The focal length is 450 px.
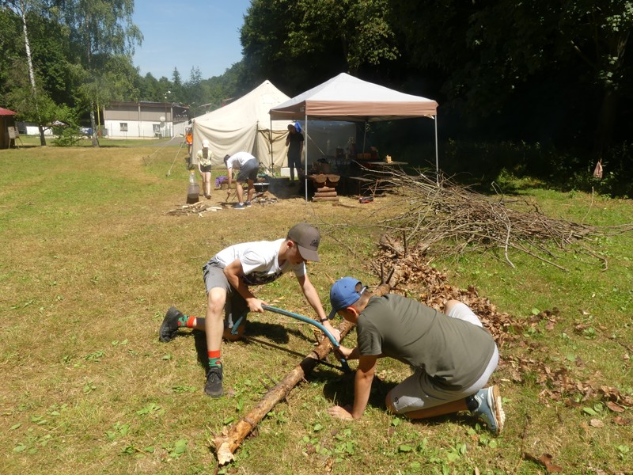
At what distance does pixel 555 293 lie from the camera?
209 inches

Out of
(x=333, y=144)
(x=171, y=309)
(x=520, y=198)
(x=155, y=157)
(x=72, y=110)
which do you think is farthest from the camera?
(x=72, y=110)

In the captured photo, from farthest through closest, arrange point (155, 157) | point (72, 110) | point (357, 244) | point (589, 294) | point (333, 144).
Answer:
point (72, 110)
point (155, 157)
point (333, 144)
point (357, 244)
point (589, 294)

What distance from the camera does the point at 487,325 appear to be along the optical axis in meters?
4.45

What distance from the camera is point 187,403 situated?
3.40 metres

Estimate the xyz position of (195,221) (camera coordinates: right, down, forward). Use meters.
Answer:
(-2.54, -0.34, 9.55)

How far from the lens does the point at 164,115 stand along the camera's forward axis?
7144cm

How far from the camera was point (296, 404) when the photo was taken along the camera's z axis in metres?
3.42

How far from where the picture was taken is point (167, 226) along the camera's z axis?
29.9 ft

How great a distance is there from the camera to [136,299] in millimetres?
5324

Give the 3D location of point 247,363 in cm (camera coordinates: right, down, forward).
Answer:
(-60, 110, 395)

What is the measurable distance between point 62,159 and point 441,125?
19.5 meters

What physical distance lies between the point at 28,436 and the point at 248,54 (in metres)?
40.7

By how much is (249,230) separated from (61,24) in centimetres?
3109

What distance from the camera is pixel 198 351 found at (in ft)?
13.6

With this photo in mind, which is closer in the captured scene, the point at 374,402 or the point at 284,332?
the point at 374,402

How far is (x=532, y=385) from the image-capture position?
3.60m

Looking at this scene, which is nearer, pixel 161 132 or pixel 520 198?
pixel 520 198

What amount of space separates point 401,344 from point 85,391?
8.22ft

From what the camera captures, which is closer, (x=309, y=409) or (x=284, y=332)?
(x=309, y=409)

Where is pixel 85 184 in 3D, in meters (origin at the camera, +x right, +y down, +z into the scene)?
(-7.73, -1.76, 15.15)

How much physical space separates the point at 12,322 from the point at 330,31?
83.8ft

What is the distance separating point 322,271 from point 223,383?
9.36 feet
